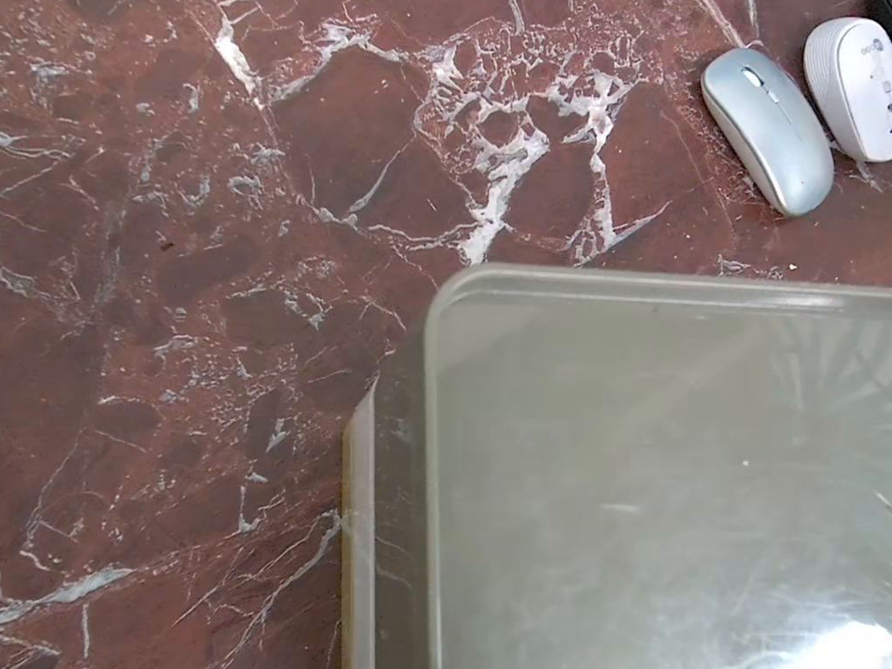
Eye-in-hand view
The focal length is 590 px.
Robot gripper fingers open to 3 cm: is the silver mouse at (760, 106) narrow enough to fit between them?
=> No.
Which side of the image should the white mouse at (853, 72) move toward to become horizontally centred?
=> Left.
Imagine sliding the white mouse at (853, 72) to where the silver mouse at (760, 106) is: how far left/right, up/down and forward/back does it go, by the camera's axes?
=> Left 7.1 cm, down 2.8 cm and back 1.6 cm.
